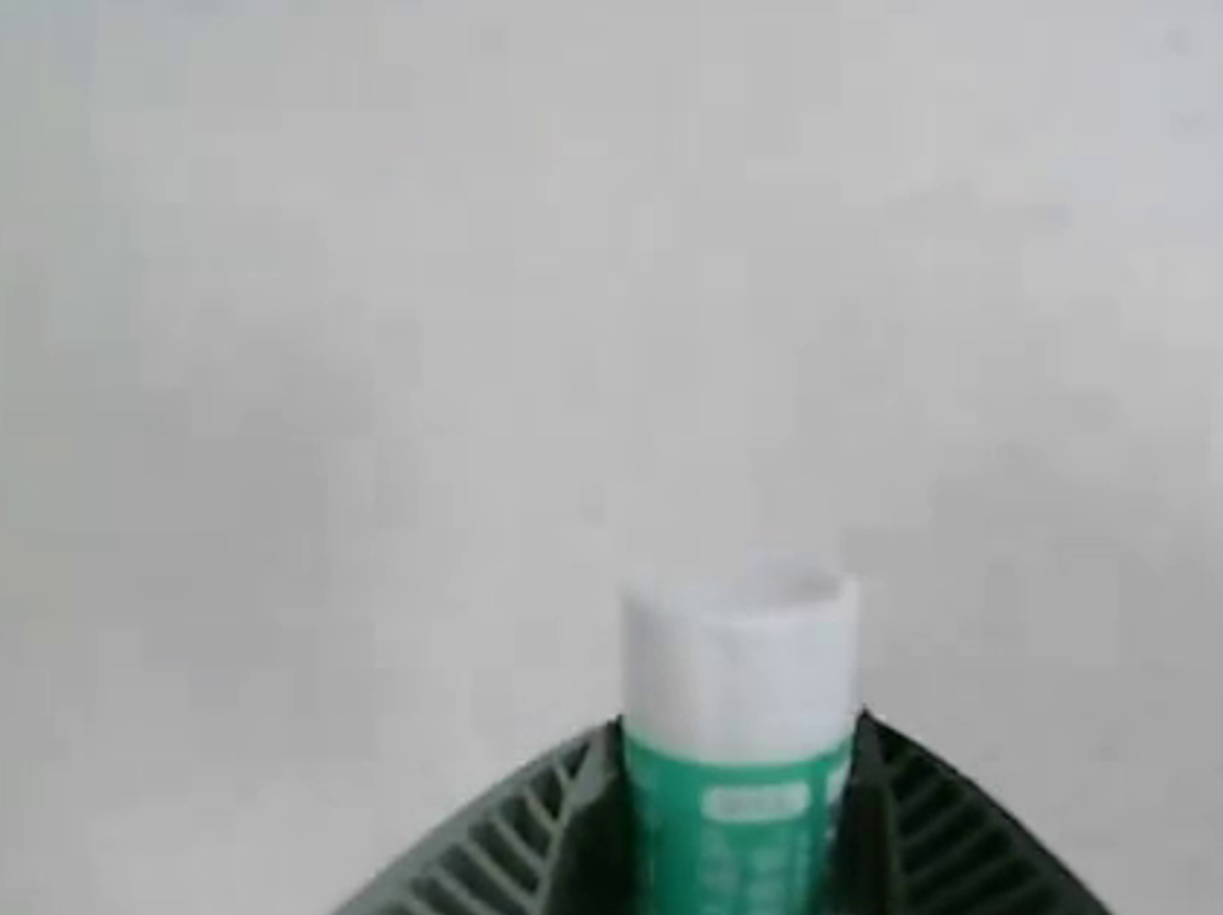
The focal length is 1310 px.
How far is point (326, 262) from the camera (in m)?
0.250
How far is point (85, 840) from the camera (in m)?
0.250
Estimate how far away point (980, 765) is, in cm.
24.2
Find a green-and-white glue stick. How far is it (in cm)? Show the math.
Pixel: (736, 666)
Edges: (640, 897), (829, 897)
Size in the image = 829 - 640 = 189 px
Actual size ≈ 1.7 cm
Depth = focal length × actual size / size in the image = 1310 × 1.7 / 189 = 11.8 cm
